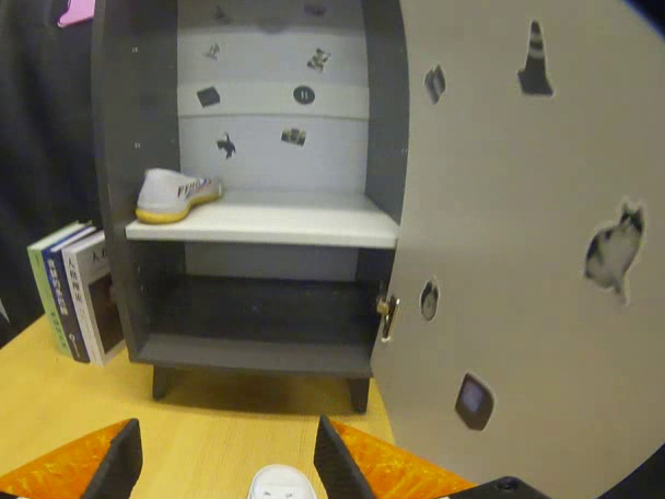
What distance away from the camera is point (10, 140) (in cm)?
36.2

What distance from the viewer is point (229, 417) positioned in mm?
291

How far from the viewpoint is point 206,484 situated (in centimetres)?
21.0

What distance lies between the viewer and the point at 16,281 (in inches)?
16.37

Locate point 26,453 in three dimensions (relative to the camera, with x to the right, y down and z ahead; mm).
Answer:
(-254, 205, 175)

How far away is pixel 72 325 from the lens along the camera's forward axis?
0.306 metres

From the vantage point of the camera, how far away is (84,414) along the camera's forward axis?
0.246m

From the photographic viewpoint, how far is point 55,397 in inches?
9.94

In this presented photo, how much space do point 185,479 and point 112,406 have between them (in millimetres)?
122

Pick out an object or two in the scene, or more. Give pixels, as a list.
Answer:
- dark grey shoe cabinet [140, 96]

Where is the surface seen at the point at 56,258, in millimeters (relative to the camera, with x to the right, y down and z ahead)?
(-271, 4, 280)

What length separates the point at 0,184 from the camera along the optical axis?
375 millimetres
